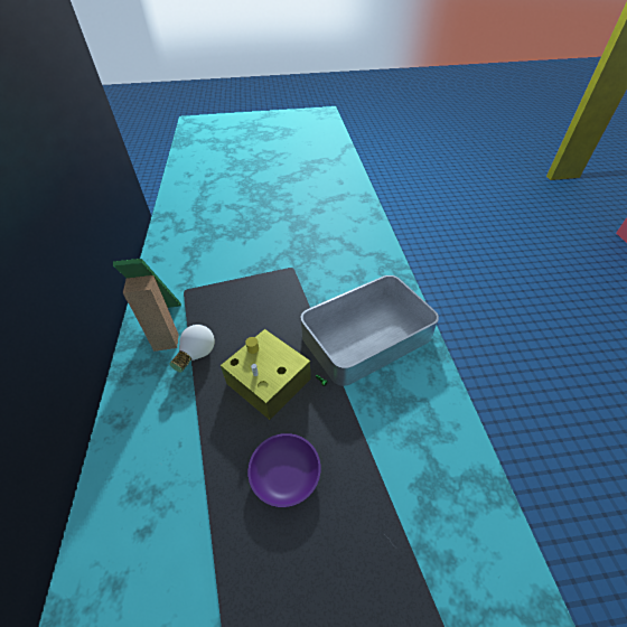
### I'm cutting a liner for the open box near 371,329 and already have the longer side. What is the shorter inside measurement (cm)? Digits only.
13.6

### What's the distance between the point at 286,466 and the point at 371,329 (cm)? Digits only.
29.1

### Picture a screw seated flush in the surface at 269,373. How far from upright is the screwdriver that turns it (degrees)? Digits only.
0

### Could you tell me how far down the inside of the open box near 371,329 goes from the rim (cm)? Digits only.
4.9

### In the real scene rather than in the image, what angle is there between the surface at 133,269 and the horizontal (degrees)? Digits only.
65

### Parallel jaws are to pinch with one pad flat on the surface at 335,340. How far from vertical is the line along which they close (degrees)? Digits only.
0

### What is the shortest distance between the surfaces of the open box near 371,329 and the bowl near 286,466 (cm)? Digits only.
11.6

